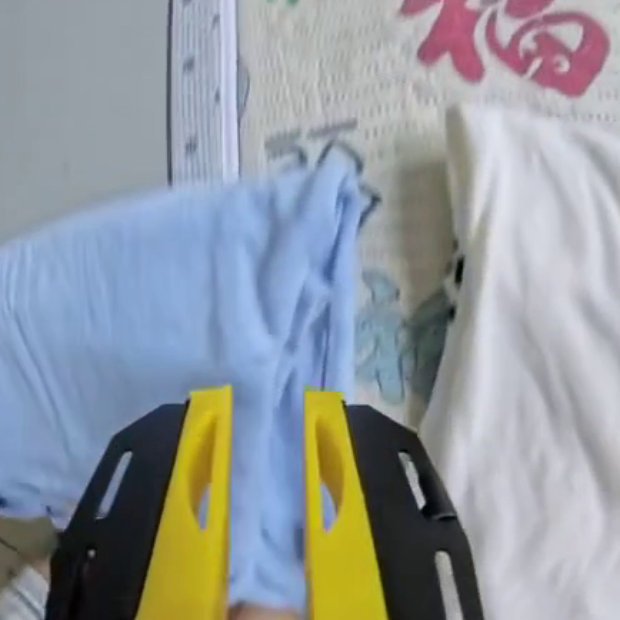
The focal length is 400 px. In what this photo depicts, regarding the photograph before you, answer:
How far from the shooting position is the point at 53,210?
0.369 m

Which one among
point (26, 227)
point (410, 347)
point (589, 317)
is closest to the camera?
point (589, 317)

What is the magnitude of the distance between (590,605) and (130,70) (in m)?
0.565

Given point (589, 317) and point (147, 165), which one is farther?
point (147, 165)

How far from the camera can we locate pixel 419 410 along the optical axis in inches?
10.86

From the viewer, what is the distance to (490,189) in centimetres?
20.2

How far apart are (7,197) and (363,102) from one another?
419 mm

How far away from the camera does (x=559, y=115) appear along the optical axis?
0.723 ft

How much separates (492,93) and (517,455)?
0.755 ft

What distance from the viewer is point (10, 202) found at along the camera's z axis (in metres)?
0.401

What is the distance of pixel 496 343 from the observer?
0.217 metres

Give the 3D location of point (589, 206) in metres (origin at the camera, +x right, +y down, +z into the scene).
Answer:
(0.153, -0.064, 0.194)

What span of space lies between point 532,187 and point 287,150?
0.167m

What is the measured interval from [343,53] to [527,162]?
0.152m

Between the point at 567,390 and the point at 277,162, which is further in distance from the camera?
the point at 277,162

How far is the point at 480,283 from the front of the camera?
0.210m

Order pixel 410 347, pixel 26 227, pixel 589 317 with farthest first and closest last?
pixel 26 227 → pixel 410 347 → pixel 589 317

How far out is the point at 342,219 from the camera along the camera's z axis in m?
0.275

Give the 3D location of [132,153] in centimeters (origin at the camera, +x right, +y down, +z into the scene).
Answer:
(-14.8, -14.2, 32.1)

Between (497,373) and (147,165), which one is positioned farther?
(147,165)

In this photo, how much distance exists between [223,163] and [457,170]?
0.575 ft

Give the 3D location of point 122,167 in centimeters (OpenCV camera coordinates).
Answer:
(-16.0, -13.2, 32.6)

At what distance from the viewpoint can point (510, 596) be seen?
0.714 ft
